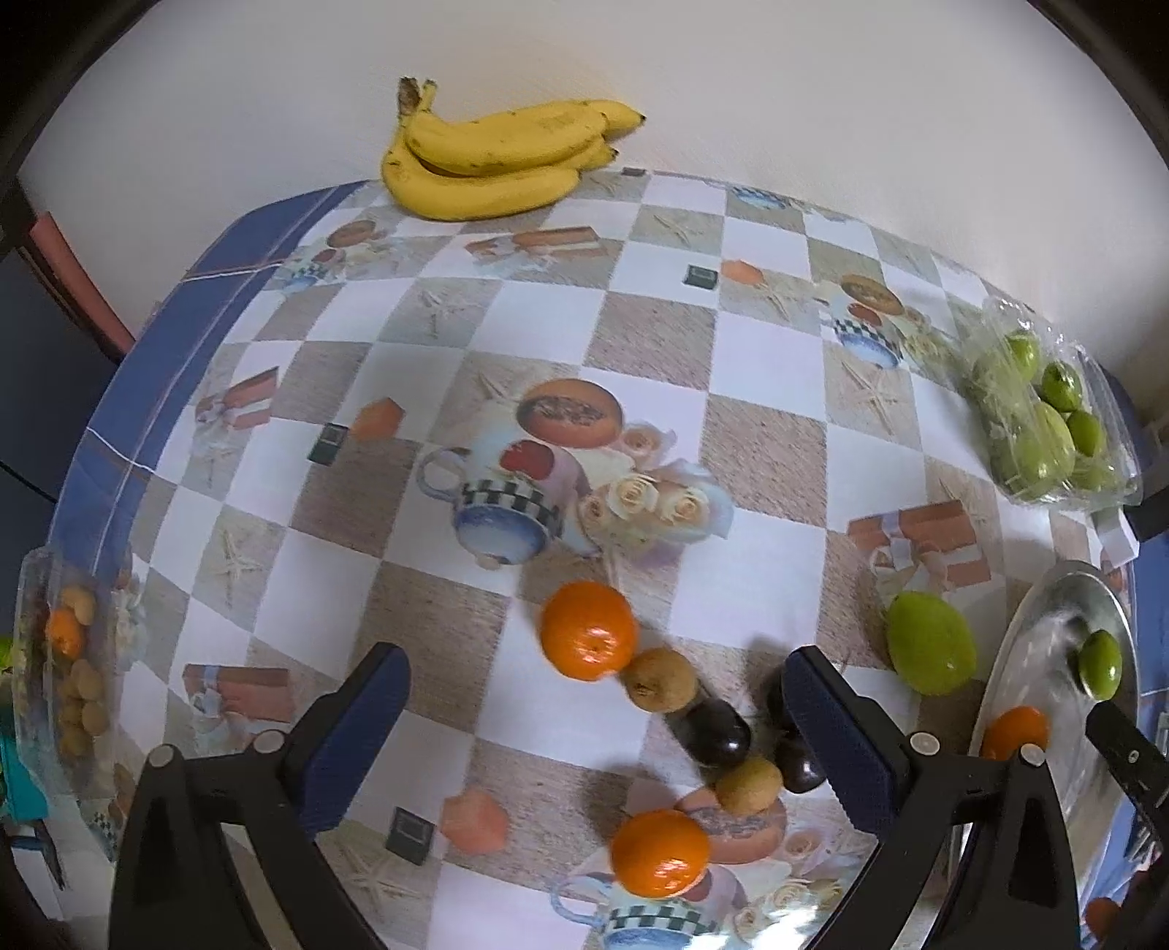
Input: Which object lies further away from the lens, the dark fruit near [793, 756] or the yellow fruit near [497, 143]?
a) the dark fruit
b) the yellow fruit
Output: b)
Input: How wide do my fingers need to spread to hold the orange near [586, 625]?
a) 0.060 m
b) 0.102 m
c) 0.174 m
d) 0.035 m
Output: d)
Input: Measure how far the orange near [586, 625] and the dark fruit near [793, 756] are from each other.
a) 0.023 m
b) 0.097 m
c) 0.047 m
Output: b)
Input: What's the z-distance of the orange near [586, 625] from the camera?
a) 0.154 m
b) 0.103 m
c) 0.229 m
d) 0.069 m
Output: a)
